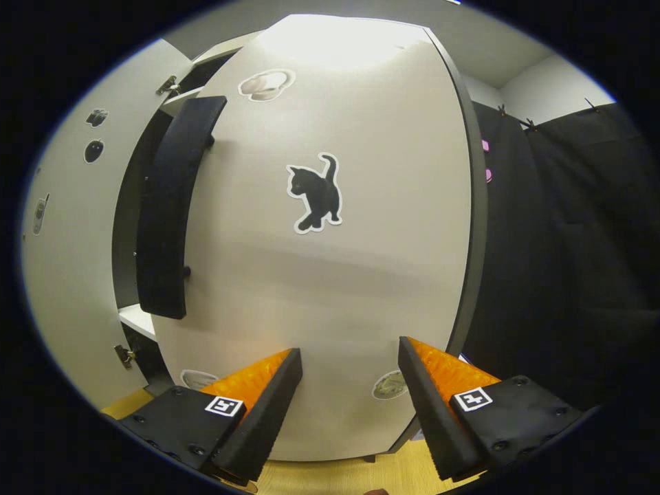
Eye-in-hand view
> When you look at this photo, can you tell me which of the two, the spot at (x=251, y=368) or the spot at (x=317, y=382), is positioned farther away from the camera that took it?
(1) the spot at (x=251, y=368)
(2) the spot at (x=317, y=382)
2
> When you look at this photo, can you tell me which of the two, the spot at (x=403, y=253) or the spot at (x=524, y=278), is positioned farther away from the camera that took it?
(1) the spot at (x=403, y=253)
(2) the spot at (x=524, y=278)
2
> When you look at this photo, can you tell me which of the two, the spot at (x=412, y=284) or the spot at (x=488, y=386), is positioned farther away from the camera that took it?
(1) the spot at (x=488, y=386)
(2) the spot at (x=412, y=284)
2
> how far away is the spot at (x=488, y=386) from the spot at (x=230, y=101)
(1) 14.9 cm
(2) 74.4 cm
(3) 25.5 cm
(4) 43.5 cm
3
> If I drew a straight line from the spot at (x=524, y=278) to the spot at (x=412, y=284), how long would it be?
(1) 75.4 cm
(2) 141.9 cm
1
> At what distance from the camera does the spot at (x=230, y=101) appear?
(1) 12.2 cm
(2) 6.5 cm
1
